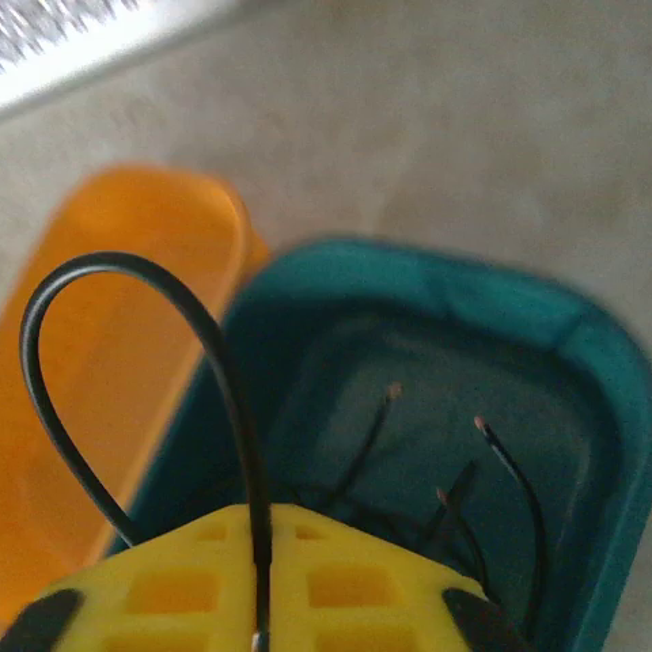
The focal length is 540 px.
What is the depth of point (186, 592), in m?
0.071
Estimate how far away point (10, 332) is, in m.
0.333
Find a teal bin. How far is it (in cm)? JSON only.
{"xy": [345, 318], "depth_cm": 26.6}
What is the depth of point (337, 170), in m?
0.318
